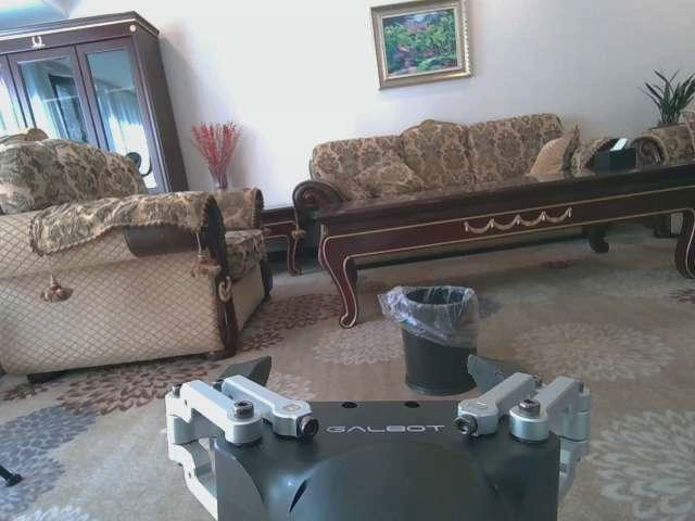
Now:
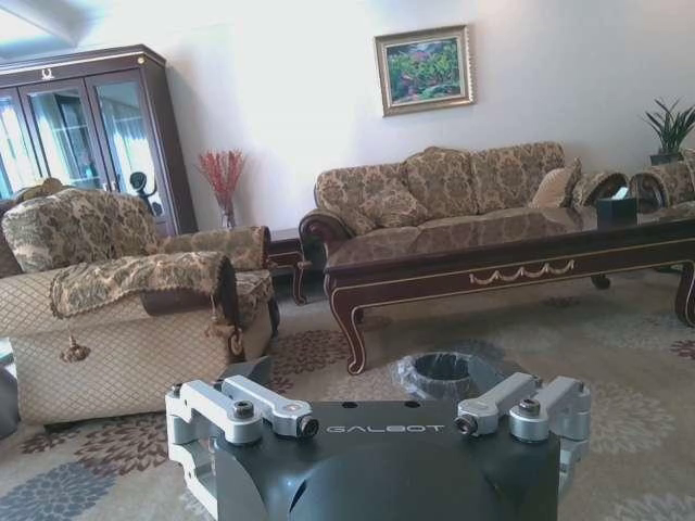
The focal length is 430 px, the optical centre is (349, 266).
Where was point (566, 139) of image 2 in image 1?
[565, 112]
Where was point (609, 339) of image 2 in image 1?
[608, 290]
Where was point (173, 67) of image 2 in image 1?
[166, 39]
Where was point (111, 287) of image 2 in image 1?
[93, 223]
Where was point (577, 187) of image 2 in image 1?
[575, 154]
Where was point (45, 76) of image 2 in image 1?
[35, 44]
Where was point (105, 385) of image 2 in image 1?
[89, 332]
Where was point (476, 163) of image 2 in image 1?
[473, 135]
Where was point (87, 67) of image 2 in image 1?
[78, 35]
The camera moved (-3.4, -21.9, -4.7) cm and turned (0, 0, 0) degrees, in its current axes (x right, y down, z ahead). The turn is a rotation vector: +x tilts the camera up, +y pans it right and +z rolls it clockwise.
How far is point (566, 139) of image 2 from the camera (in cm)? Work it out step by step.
Same point in image 1: (565, 112)
Lens distortion: small
Without the rotation = (565, 112) rotated by (0, 0, 0) degrees = (565, 112)
Disparity in y = 112 − 139 = -27 px
Pixels from centre = 112 − 266 = -154 px
Depth = (focal length × move down − pixels from centre × move ahead) / disparity = (430 × (-21.9) − (-154) × (-4.7)) / (-27) = (-9417 − 723.8) / (-27) = -10140.8 / (-27) = 375.6 cm
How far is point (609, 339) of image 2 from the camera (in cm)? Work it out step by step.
Same point in image 1: (608, 290)
Lens distortion: small
Without the rotation = (608, 290) rotated by (0, 0, 0) degrees = (608, 290)
Disparity in y = 290 − 339 = -49 px
Pixels from centre = 290 − 266 = 24 px
Depth = (focal length × move down − pixels from centre × move ahead) / disparity = (430 × (-21.9) − 24 × (-4.7)) / (-49) = (-9417 − (-112.8)) / (-49) = -9304.2 / (-49) = 189.9 cm
